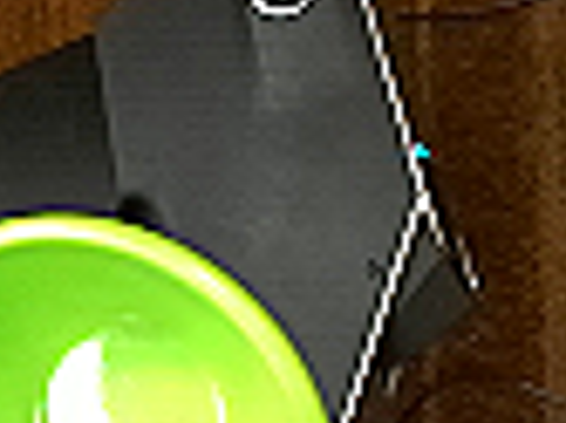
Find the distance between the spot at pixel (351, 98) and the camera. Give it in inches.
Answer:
Roughly 18.6in from the viewpoint.
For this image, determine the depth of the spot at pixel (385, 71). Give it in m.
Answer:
0.475m from the camera.
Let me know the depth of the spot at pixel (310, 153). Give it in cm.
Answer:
I'd estimate 47.3cm.
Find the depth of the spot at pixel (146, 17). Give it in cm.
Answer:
Estimated at 50.7cm.
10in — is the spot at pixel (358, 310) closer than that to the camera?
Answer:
Nope.
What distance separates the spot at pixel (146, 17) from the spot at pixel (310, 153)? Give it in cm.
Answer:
Roughly 18.1cm in a straight line.
